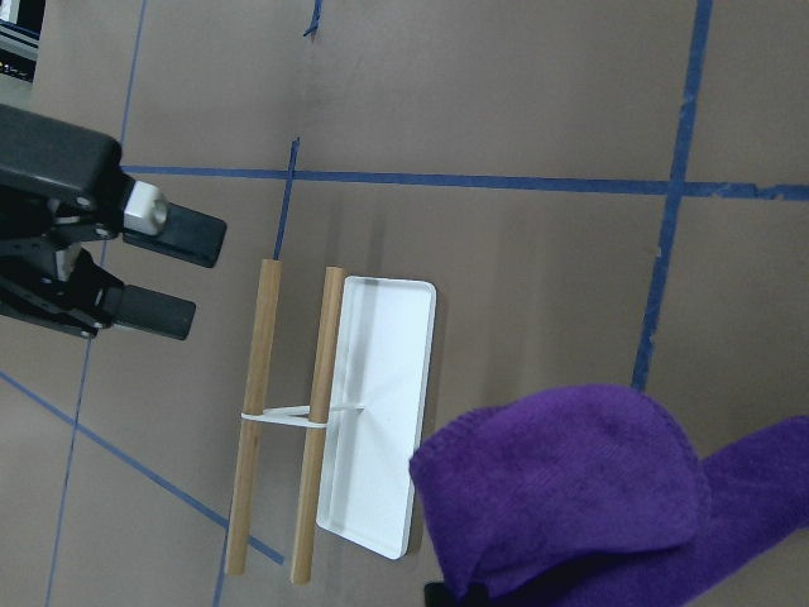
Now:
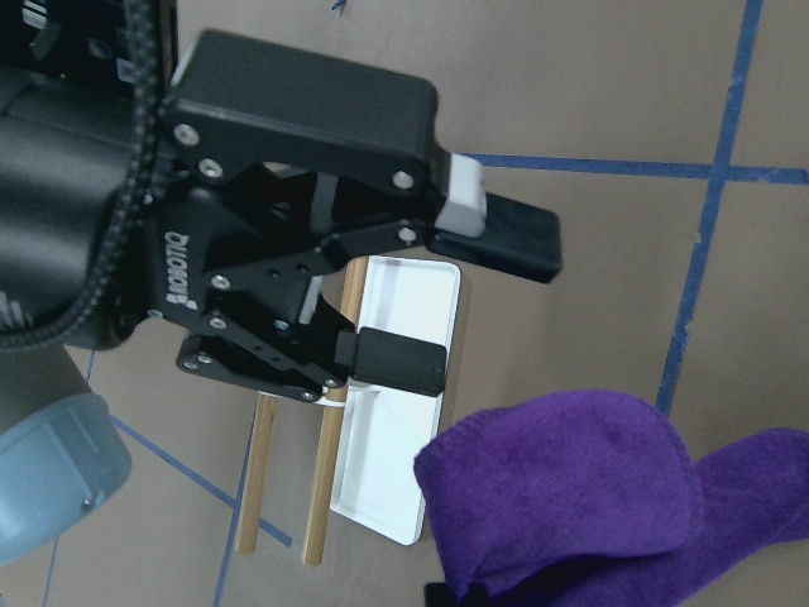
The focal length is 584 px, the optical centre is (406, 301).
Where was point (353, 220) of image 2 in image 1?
moved
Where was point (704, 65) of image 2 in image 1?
[658, 85]
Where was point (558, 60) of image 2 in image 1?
[520, 82]
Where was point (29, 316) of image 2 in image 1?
moved
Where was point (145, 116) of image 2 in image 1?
moved
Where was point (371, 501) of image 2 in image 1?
[359, 517]
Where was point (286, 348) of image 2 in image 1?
moved
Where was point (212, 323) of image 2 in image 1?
moved
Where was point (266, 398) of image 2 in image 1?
[249, 423]
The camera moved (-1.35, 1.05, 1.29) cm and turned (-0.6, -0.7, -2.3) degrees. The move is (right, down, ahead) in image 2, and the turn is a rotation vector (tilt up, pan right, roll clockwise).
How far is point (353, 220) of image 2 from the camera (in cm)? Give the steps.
Match in image 1: it moved, so can't triangulate
Depth by eye ≈ 16.4 cm
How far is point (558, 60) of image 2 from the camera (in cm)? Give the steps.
Match in image 1: (520, 82)
Lens distortion: small
With the camera's turn undone = (520, 82) rotated by (0.6, 0.7, 2.3) degrees = (537, 79)
Parallax in x = 537 - 558 = -21 px
Pixels from centre = 537 - 406 = 131 px
Depth = (focal length * move right - pixels from centre * move ahead) / parallax = (584 * (-1.35) - 131 * 1.29) / (-21) = (-788.4 - 168.99) / (-21) = -957.39 / (-21) = 45.6 cm
